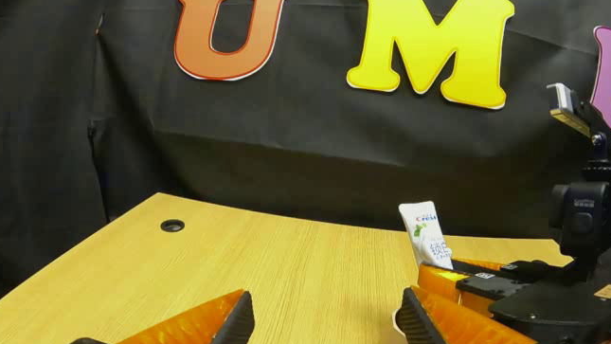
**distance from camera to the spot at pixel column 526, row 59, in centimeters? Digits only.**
47.3

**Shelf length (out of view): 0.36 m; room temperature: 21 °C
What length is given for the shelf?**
The shelf's length is given as 0.36 m.

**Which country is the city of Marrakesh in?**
Morocco

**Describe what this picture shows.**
Robot arms with orange and black parts are at a light wooden table, with a white tube near the right side and large colourful letters on a black backdrop.

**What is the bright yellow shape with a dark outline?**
A large letter M

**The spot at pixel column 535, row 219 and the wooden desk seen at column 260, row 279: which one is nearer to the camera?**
wooden desk seen at column 260, row 279

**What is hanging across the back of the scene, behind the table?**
A black cloth or sheet

